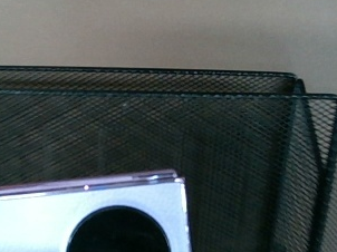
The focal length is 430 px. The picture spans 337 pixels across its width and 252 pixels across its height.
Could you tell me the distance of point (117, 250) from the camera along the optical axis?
13.5cm

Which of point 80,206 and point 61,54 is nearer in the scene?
point 80,206

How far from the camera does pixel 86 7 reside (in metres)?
0.275

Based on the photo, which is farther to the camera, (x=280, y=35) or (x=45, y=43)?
(x=280, y=35)

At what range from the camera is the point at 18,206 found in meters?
0.131

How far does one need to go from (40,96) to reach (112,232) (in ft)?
0.575

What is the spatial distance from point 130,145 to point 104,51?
69mm

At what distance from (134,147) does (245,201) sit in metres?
0.094

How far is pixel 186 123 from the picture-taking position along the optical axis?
308mm

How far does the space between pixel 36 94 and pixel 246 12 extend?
15.1cm

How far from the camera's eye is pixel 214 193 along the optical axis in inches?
12.92

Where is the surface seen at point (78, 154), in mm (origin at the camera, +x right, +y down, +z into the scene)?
(-64, 20, 303)

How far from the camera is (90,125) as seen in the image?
0.297 meters

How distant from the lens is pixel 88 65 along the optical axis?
0.939 feet

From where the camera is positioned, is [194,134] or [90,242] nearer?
[90,242]

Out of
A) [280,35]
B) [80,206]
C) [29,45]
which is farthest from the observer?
[280,35]

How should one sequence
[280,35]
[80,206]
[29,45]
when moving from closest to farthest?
[80,206] → [29,45] → [280,35]

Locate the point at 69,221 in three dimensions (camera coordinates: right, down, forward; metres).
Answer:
(-0.031, 0.030, 0.133)

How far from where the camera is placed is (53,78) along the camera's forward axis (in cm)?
28.4

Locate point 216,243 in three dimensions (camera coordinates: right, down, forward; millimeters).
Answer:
(35, 91, 341)

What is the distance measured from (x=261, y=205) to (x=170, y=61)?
5.16 inches

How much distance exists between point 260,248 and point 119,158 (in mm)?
133

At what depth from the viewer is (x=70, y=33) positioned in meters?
0.278
